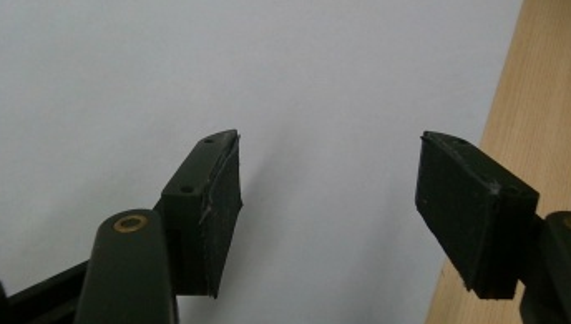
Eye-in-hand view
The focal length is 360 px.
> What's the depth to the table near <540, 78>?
21.5 centimetres
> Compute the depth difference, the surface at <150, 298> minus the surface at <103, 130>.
-8.9 centimetres
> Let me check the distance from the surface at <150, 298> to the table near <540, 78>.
25.0 centimetres
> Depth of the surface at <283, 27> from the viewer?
17.2 centimetres
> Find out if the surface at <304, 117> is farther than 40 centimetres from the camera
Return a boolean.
False
